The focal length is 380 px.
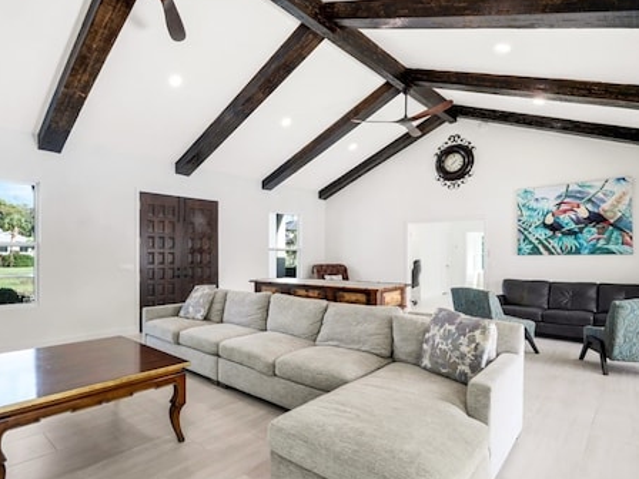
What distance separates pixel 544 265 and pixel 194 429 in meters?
6.25

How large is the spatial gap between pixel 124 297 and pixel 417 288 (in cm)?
667

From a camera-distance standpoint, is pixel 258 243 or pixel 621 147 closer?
pixel 621 147

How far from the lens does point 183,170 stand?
6.29 meters

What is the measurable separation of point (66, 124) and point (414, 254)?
720 cm

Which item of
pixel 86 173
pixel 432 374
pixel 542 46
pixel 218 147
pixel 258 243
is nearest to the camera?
pixel 432 374

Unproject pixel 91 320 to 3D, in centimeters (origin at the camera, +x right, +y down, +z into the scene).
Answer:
(-331, 117, 514)

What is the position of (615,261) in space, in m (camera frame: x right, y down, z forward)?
(4.35, 0.36, 6.34)

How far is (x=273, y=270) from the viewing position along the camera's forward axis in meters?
8.24

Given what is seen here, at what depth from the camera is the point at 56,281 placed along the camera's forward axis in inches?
189

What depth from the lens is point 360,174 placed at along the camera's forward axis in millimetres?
8881

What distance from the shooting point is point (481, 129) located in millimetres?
7494

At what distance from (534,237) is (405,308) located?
260 centimetres

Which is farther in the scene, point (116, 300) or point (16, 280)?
point (116, 300)

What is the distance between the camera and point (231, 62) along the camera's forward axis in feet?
15.2

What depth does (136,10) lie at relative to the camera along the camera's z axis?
3592mm

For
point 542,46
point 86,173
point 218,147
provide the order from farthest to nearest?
point 218,147 > point 86,173 > point 542,46

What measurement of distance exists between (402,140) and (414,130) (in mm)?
2493

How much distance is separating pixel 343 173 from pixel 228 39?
4918 millimetres

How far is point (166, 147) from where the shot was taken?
5.85 metres

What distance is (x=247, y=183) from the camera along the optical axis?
7614mm

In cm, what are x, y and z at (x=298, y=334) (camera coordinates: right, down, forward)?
(-22, 93, 368)
